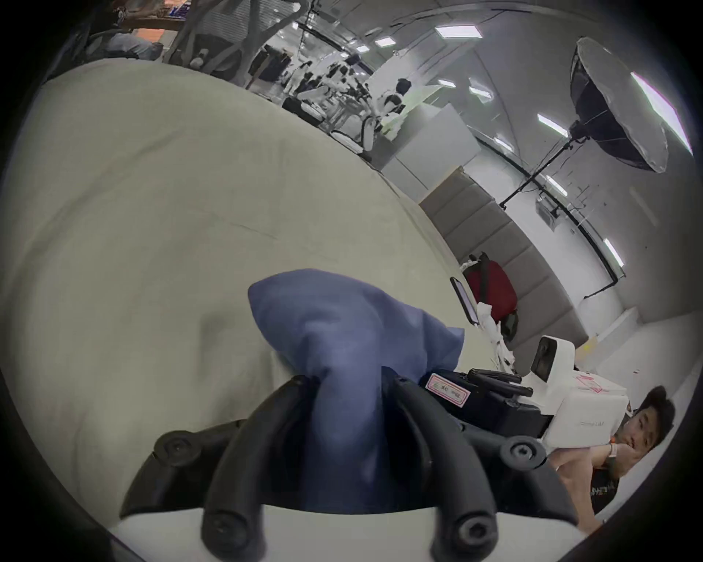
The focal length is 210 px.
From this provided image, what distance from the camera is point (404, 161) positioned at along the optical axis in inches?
106.47

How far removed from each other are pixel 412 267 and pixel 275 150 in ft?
1.08

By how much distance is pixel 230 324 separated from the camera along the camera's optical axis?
0.352 ft

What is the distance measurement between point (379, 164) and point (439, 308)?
313.8 centimetres

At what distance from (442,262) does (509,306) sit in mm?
349

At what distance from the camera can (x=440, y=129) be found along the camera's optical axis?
2.30m

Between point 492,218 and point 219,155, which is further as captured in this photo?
point 492,218

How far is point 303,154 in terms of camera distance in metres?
0.38

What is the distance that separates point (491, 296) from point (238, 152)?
86.3 cm

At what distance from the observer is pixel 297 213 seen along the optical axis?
0.750ft

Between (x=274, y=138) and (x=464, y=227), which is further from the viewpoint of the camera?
(x=464, y=227)

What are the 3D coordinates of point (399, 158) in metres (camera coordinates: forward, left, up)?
(2.669, -0.694, 1.809)

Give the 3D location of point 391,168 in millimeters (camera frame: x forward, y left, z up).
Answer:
(2784, -580, 1698)

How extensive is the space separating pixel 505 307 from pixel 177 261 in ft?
2.94

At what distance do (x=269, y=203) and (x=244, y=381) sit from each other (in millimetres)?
176

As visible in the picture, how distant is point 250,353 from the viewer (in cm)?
10.6

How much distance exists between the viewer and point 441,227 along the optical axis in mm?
1039

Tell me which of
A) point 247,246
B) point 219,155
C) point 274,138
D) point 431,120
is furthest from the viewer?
point 431,120

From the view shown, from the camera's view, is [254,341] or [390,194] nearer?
[254,341]

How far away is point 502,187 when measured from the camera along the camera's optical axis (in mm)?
4947

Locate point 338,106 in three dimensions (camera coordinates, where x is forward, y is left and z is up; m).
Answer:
(2.795, 0.234, 3.057)

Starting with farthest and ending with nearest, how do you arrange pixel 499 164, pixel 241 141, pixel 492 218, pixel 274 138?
pixel 499 164
pixel 492 218
pixel 274 138
pixel 241 141

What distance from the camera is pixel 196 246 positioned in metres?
0.12
